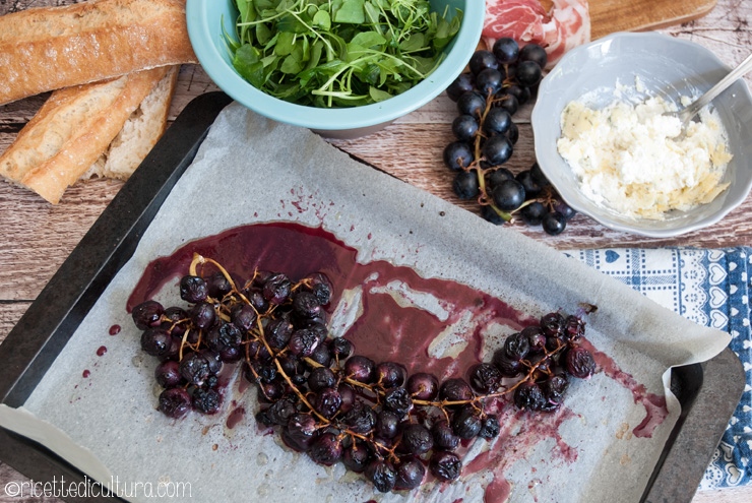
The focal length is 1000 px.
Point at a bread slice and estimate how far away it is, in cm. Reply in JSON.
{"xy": [137, 133], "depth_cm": 64.5}
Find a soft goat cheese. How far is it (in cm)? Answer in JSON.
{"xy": [644, 155], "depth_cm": 60.8}
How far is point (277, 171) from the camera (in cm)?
62.9
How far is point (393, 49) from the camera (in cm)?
60.0
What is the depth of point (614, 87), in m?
0.647
